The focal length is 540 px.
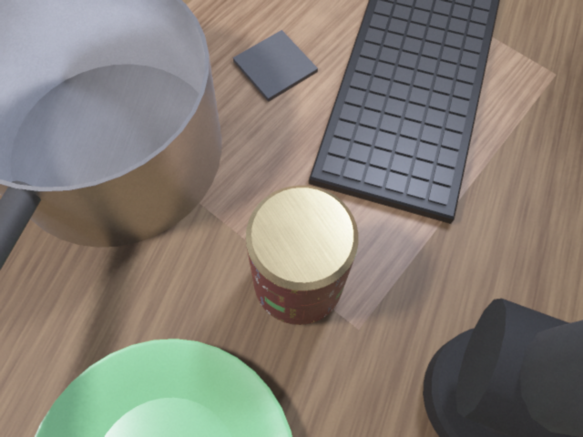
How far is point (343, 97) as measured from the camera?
0.508m

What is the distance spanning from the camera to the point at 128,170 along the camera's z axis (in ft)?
1.185

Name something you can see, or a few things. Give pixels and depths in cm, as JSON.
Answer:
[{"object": "can", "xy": [301, 252], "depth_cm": 34.5}]

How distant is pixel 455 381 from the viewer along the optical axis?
15.26 inches

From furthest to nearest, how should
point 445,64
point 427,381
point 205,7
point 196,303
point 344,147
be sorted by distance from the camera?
point 205,7, point 445,64, point 344,147, point 196,303, point 427,381

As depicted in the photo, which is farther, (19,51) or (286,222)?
(19,51)

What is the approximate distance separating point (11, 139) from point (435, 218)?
0.389m

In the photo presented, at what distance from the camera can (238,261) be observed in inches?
18.03

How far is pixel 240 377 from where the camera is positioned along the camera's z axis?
40.3 cm

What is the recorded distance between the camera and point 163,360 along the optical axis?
410 millimetres

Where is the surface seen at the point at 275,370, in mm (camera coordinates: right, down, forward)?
(-12, 119, 423)

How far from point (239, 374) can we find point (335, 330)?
86 millimetres

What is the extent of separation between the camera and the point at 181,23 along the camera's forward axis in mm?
442

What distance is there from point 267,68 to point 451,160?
0.648 ft

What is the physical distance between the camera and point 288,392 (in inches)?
16.40

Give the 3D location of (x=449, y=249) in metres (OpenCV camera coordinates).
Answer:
(0.136, 0.027, 0.464)

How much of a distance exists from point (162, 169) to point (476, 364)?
245 millimetres

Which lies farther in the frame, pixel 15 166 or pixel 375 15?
pixel 375 15
